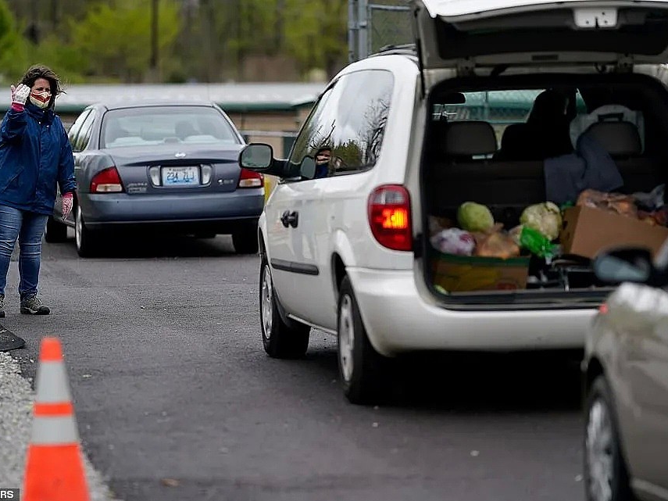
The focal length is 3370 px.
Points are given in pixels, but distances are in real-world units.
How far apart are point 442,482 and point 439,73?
3544 mm

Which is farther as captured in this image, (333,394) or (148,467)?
(333,394)

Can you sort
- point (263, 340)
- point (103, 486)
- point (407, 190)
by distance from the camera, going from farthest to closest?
point (263, 340) > point (407, 190) > point (103, 486)

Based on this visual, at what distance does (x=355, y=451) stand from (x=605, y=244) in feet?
10.2

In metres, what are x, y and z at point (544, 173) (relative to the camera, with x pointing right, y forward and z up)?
(1.13, 18.02, 0.41)

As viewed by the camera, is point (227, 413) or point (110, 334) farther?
point (110, 334)

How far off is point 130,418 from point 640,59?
3.19 meters

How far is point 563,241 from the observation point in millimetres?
17236

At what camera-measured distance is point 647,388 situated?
10282mm

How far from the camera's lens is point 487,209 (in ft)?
56.6

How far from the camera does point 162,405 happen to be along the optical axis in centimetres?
1684

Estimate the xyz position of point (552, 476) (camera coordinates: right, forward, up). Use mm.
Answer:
(863, 13306, -891)

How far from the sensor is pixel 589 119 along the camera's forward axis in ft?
60.5

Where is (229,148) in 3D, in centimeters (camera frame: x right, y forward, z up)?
(-108, 3466, 104)

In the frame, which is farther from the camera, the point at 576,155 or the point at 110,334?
the point at 110,334

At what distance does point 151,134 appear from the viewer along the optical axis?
116 feet

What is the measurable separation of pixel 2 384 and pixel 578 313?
3.78 m

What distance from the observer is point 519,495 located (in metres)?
12.6

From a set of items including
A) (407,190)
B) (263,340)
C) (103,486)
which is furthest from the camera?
(263,340)

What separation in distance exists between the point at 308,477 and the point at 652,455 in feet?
11.0

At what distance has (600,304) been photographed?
15.5 meters

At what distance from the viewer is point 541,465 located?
45.0 ft

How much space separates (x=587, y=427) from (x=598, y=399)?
0.80 ft
